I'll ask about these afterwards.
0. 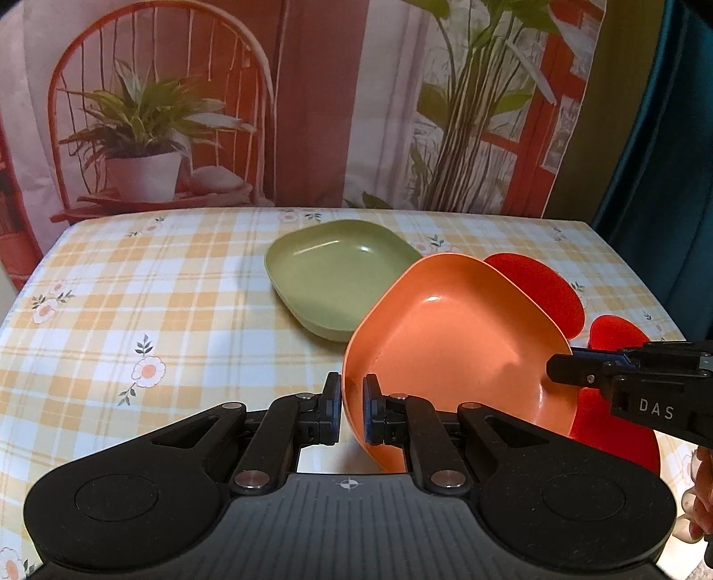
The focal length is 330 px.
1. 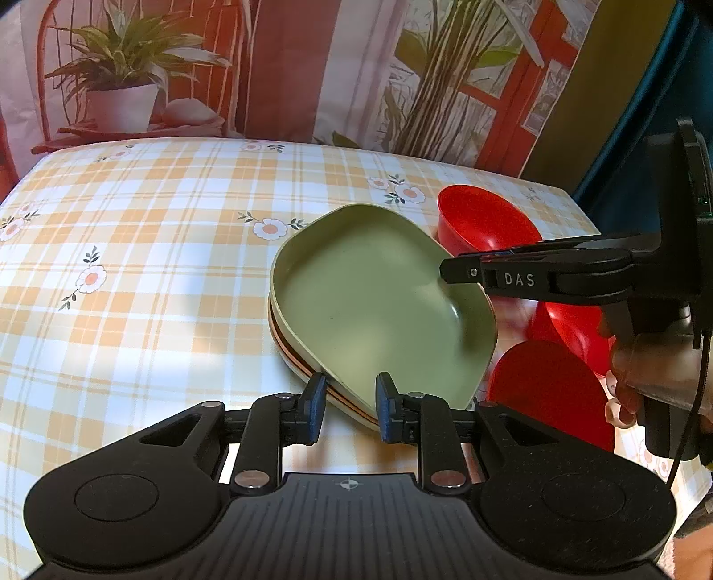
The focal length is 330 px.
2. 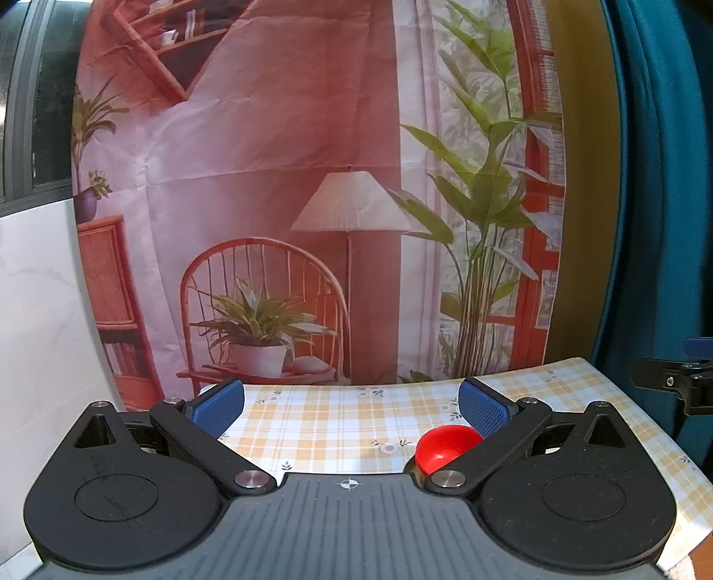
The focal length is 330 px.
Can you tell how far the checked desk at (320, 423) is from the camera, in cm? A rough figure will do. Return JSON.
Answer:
{"estimate_cm": 61}
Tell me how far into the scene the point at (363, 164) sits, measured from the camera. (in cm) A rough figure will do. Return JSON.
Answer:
{"estimate_cm": 64}
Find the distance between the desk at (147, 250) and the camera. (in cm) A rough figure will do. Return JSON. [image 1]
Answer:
{"estimate_cm": 26}
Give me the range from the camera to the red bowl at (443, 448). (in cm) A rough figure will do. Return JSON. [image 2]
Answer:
{"estimate_cm": 45}
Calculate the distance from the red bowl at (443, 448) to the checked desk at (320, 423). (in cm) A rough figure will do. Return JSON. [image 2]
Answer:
{"estimate_cm": 25}
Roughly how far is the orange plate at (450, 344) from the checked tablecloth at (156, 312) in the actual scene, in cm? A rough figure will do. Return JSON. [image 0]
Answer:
{"estimate_cm": 27}
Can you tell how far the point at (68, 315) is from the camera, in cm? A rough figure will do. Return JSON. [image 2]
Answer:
{"estimate_cm": 78}
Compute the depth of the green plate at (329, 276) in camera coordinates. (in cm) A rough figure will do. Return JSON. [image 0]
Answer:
{"estimate_cm": 34}
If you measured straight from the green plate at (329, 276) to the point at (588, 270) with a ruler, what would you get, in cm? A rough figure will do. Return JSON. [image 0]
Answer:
{"estimate_cm": 41}
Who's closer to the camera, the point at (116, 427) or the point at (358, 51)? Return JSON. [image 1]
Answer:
{"estimate": "point at (116, 427)"}
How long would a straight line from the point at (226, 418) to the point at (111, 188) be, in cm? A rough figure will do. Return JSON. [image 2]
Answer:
{"estimate_cm": 84}
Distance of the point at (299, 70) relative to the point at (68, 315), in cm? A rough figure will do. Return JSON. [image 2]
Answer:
{"estimate_cm": 98}
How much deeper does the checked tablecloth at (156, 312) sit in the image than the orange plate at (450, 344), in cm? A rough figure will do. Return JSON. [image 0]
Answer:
{"estimate_cm": 8}
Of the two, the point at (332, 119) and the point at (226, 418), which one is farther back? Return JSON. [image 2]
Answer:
{"estimate": "point at (332, 119)"}
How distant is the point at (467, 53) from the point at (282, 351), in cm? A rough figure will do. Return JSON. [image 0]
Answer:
{"estimate_cm": 48}
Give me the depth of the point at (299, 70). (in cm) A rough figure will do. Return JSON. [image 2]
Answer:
{"estimate_cm": 57}
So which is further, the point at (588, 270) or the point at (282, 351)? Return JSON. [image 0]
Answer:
{"estimate": "point at (588, 270)"}
